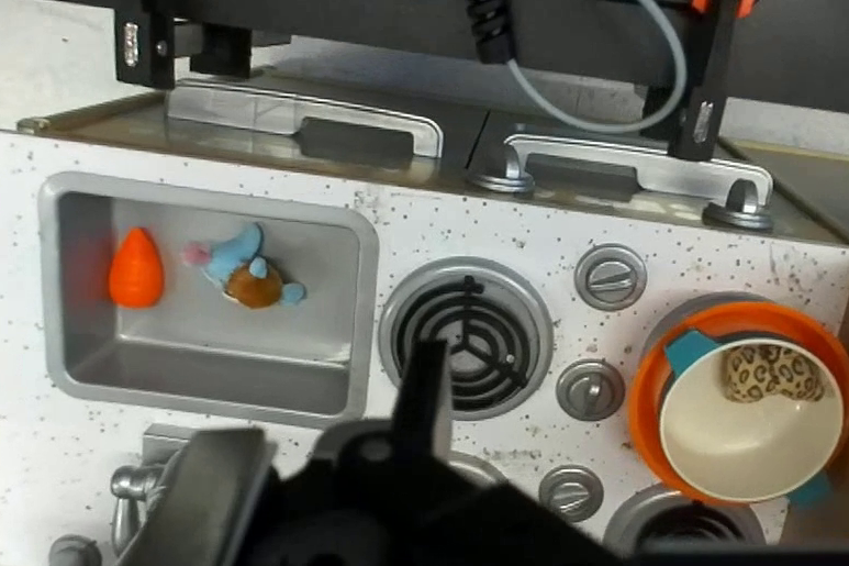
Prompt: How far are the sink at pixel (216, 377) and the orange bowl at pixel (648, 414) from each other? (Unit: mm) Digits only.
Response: 363

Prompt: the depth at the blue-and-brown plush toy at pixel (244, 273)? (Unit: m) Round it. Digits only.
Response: 0.65

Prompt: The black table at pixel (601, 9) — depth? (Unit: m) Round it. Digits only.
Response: 0.39

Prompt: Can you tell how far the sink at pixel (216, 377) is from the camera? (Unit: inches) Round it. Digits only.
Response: 27

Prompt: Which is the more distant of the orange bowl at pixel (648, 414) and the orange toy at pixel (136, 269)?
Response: orange toy

